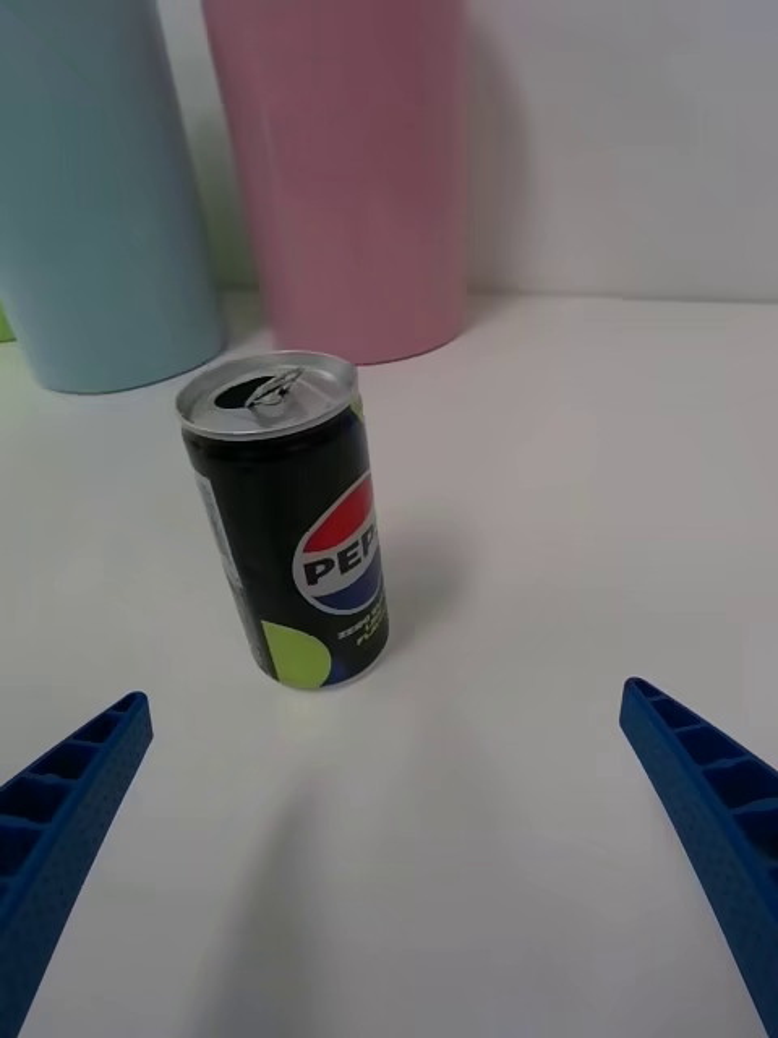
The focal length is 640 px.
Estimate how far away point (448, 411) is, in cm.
37.4
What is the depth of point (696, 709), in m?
0.20
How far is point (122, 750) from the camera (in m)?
0.12
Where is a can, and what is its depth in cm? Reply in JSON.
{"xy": [295, 523], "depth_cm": 17.7}
